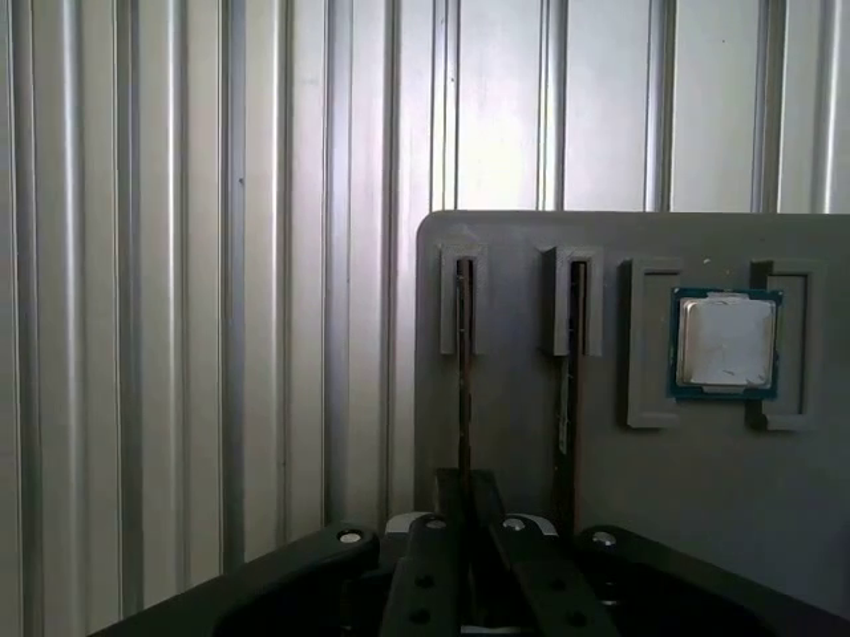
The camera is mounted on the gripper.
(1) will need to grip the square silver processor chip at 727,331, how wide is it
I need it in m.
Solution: 0.032 m
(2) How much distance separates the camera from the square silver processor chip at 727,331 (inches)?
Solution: 6.8 in
